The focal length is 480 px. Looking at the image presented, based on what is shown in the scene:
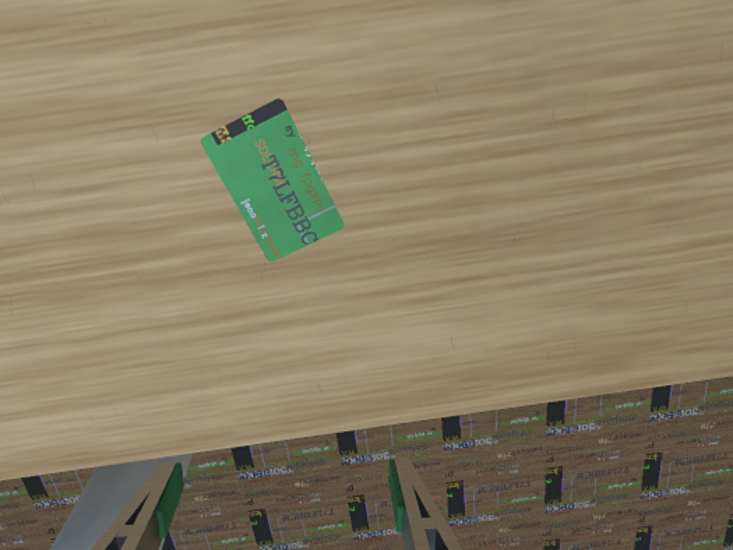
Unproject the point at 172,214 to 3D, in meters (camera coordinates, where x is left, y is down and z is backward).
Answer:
(0.119, -0.037, -0.285)

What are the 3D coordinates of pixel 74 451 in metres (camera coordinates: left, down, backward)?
(0.214, 0.129, -0.342)

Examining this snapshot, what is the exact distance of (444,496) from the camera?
1.244m

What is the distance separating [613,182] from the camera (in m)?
0.308

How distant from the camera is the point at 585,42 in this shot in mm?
275

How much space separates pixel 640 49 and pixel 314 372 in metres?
0.280

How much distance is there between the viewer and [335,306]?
1.051ft

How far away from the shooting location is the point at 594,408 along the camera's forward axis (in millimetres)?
1184

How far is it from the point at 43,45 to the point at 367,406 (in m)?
0.300

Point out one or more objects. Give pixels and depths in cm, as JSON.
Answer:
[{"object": "card", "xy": [272, 180], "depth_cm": 28.4}]

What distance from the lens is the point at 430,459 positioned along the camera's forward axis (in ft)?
3.922

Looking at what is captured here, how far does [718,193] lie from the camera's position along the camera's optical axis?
31.9cm

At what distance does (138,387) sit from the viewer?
32.8 cm

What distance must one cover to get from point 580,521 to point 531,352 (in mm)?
1223

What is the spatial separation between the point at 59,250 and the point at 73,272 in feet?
0.053
